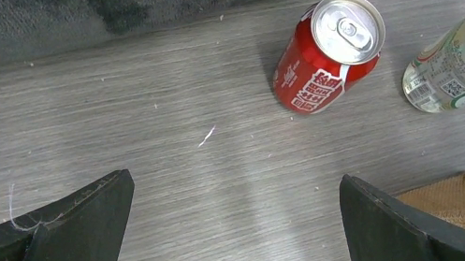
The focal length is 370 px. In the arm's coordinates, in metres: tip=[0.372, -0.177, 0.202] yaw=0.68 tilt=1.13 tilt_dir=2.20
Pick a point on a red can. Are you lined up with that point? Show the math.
Red can: pixel (332, 50)
Where the gripper would land, going straight down: (213, 207)
Offset right in the picture ~ 0.073 m
Offset up in the picture ~ 0.099 m
Picture right, in the arm's axes = (cos(yaw), sin(yaw)) = (cos(0.68), sin(0.68)) = (0.778, 0.629)
Picture up, in the arm's axes = (-sin(yaw), cos(yaw)) = (-0.629, 0.778)
Move = offset right * picture right + offset up * picture up = 0.073 * (0.778, 0.629) + 0.099 * (-0.629, 0.778) = (-0.005, 0.123) m
Goal = tip + move = (0.372, -0.177) + (-0.005, 0.123) = (0.367, -0.054) m
Length of the move = sqrt((-0.005)**2 + 0.123**2) = 0.123 m
Lined up (within 0.02 m)? 0.123 >= 0.02, so no
